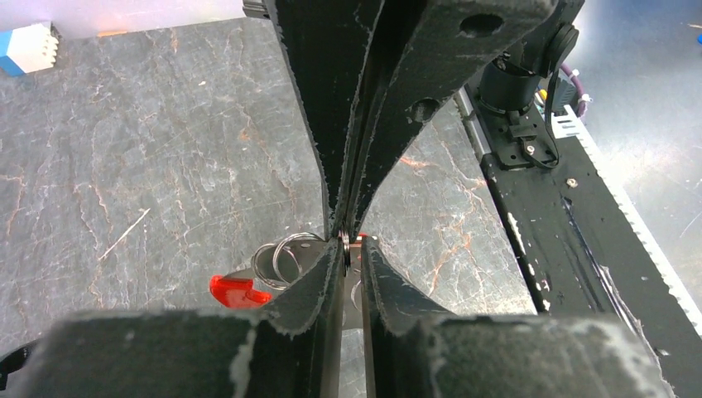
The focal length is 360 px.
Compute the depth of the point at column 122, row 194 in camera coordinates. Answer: Roughly 40.1cm.
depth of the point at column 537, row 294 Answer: The point at column 537, row 294 sits about 32.5cm away.
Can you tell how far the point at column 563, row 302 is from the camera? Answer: Estimated at 31.8cm.
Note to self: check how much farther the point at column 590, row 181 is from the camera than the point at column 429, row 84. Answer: It's 29.4cm farther away.
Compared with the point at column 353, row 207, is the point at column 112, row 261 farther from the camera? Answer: Yes.
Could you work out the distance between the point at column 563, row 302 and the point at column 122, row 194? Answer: Just about 46.6cm.
